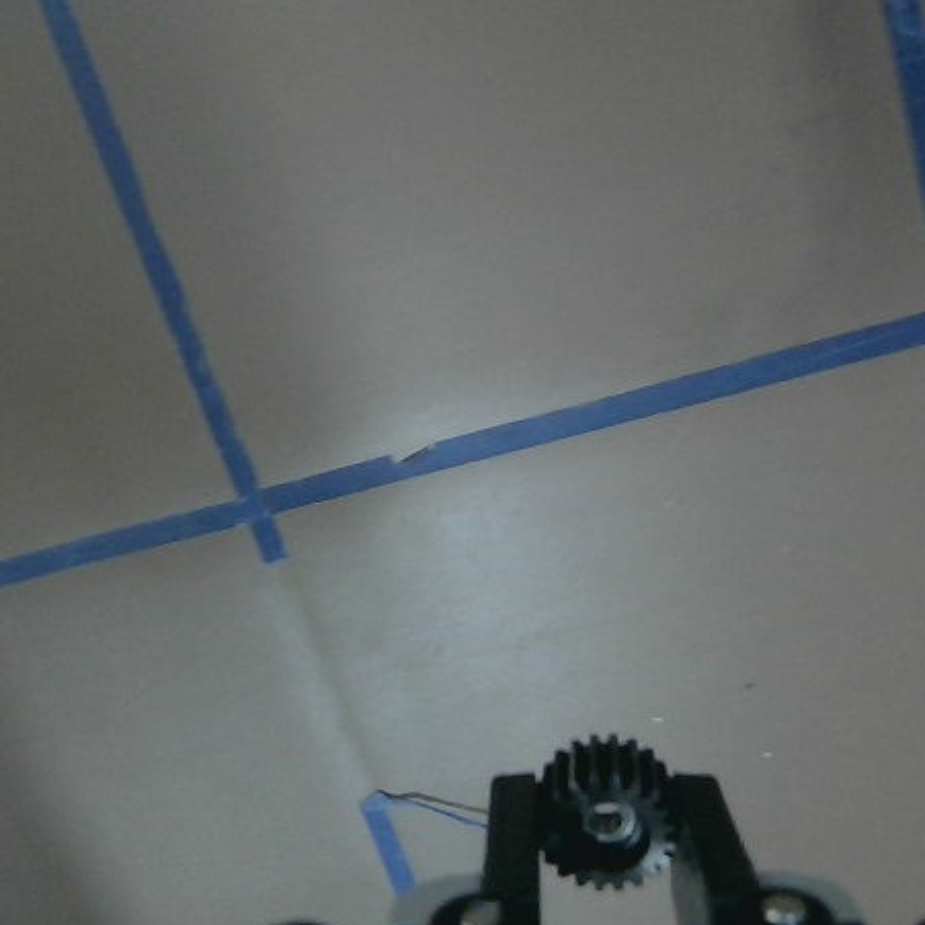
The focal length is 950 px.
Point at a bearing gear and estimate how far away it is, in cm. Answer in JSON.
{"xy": [608, 835], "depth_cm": 13.8}
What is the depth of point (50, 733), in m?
0.39
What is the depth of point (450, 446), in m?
0.33
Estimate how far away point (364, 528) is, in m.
0.34
